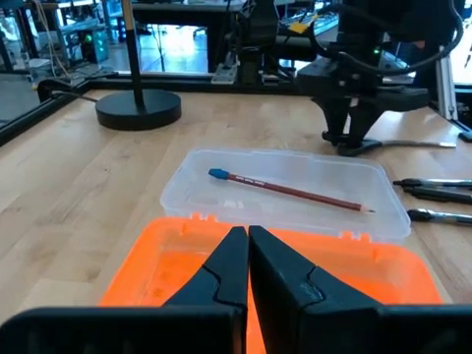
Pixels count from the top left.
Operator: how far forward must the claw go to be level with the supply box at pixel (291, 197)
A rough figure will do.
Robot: 23 cm.
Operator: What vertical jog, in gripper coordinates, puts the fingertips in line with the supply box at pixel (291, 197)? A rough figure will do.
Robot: Down 8 cm.
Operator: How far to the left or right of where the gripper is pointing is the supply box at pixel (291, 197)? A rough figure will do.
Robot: Right 7 cm.
